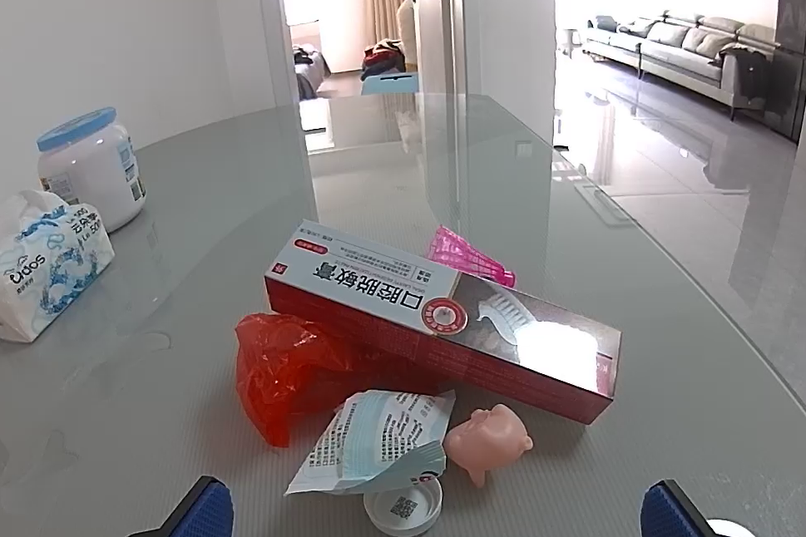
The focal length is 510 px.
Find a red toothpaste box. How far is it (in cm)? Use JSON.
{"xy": [442, 320], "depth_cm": 27.7}
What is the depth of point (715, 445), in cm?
27.5
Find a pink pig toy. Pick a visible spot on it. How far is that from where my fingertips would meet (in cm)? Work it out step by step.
Where the fingertips would meet: pixel (437, 472), depth: about 13.1 cm
Pink pig toy: pixel (488, 445), depth: about 24.9 cm
Ahead = object depth - fingertip depth = 24.9 - 13.1 = 11.8 cm
Right of the fingertips: about 2.5 cm
Down from the fingertips: about 1.8 cm
Distance = sqrt(ahead^2 + right^2 + down^2) = sqrt(11.8^2 + 2.5^2 + 1.8^2) = 12.2 cm
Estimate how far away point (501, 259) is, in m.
0.449
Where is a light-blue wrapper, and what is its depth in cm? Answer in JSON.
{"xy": [376, 445], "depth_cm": 22.5}
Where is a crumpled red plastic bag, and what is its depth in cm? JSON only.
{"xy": [293, 378], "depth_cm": 27.4}
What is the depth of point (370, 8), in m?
4.866
